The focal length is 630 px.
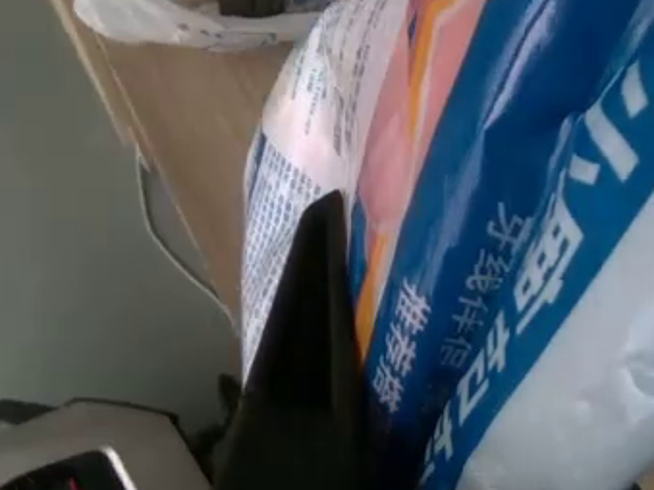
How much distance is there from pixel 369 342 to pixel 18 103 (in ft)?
5.389

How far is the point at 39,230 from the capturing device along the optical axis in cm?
132.3

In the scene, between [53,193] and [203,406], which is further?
[53,193]

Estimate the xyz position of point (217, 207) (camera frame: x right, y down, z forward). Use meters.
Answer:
(-0.084, -0.029, 0.476)

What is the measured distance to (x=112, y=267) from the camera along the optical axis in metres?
1.283

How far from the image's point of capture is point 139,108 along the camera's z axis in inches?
20.53

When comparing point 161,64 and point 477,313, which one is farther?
point 161,64

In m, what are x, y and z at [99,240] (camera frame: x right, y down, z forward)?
(-0.479, -0.011, 1.316)

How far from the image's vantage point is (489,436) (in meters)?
0.064

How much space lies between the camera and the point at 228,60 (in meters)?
0.551

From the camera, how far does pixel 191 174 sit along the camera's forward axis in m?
0.492

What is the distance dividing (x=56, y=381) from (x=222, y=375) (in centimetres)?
31.0

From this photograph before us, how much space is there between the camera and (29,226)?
4.357 ft

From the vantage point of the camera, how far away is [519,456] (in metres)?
0.062

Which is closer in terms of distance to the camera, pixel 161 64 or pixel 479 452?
pixel 479 452

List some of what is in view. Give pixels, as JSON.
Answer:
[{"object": "pouch", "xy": [614, 199]}]

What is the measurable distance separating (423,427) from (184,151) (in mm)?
459

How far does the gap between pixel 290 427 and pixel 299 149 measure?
6.3 cm
